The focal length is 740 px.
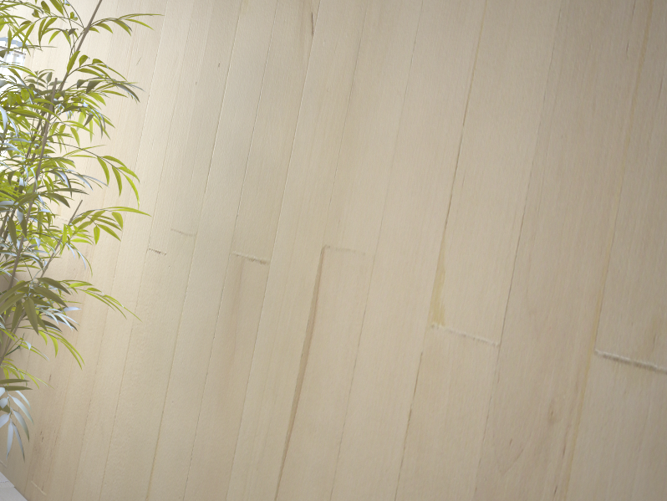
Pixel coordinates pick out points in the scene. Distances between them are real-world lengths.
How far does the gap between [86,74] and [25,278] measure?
0.89 meters

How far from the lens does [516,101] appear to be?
1.50 meters

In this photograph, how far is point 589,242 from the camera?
1.36 metres

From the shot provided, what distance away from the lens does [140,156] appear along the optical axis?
8.34 feet

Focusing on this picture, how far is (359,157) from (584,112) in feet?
1.90

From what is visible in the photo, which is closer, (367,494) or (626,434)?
(626,434)

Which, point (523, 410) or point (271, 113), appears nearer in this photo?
point (523, 410)

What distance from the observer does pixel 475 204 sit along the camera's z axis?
1548 millimetres

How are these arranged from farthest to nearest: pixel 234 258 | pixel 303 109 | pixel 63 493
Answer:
pixel 63 493 → pixel 234 258 → pixel 303 109

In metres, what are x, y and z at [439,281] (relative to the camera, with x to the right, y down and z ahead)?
(0.23, 0.07, 1.59)

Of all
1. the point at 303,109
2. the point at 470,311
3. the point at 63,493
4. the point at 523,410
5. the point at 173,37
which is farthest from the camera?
the point at 63,493

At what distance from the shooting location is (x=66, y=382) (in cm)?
272

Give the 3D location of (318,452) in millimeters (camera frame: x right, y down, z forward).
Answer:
(-37, 480, 1790)

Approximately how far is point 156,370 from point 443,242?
3.72 feet

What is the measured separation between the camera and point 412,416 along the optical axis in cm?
161

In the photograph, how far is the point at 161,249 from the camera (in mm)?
2376

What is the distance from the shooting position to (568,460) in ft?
4.44

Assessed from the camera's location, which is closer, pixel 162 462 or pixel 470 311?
pixel 470 311

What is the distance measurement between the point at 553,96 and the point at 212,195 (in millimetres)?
1116

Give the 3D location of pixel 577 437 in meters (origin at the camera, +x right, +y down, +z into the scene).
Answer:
(0.43, 0.33, 1.34)

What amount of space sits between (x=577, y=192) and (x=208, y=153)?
1223 millimetres

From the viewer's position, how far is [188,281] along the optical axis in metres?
2.25

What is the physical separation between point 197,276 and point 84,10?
146 centimetres
